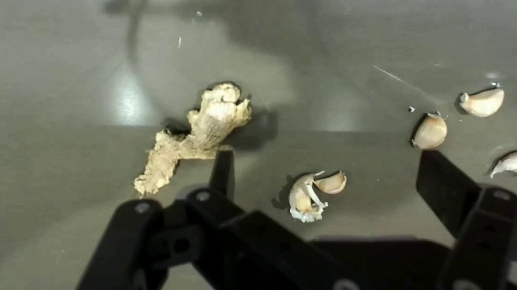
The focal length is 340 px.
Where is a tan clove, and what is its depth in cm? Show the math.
Pixel: (431, 131)
Edges: (423, 149), (439, 115)
Span in pixels = sqrt((439 - 423)^2 + (149 - 115)^2) = 38 px
True span ≈ 2.9 cm
Distance from the camera = focal length * true span / span in pixels = 340 * 2.9 / 38 = 25.9 cm
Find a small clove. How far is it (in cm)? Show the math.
Pixel: (331, 182)
Edges: (319, 189), (346, 178)
Span in pixels = sqrt((346 - 319)^2 + (189 - 178)^2) = 29 px
True span ≈ 2.3 cm
Distance from the camera = focal length * true span / span in pixels = 340 * 2.3 / 29 = 27.0 cm
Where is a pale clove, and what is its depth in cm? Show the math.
Pixel: (482, 102)
Edges: (462, 108), (504, 97)
Span in pixels = sqrt((504 - 462)^2 + (108 - 97)^2) = 43 px
True span ≈ 3.4 cm
Distance from the camera = focal length * true span / span in pixels = 340 * 3.4 / 43 = 26.9 cm
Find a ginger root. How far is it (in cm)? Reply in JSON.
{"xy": [206, 130], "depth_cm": 23.1}
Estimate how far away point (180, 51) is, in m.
0.226
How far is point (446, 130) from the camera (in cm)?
26.9
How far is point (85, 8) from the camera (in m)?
0.209
